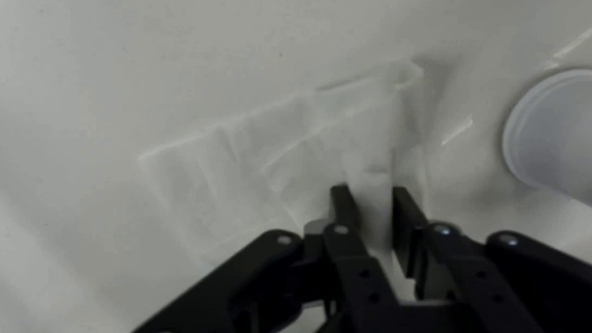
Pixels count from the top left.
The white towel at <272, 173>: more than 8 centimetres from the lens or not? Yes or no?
Yes.
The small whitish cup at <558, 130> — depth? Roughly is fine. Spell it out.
Fourteen centimetres.
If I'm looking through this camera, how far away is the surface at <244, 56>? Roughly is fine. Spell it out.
Fifteen centimetres.
